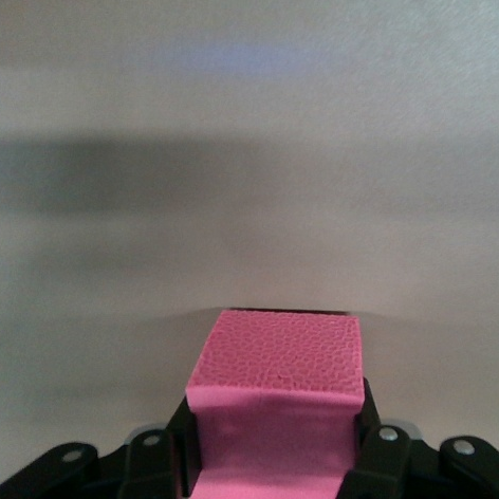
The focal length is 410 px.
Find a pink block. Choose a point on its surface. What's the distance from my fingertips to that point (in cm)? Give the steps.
Where the fingertips would meet: at (281, 395), depth ≈ 16.4 cm
Pink block: at (276, 387), depth ≈ 12.7 cm
Forward = object depth − fingertip depth = 12.7 − 16.4 = -3.7 cm
Right of the fingertips ≈ 0.1 cm
Down from the fingertips ≈ -1.6 cm
Total distance = √(forward² + right² + down²) = √((-3.7)² + 0.1² + (-1.6)²) = 4.0 cm
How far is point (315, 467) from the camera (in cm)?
13.5
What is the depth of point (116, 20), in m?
0.14
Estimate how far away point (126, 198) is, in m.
0.16
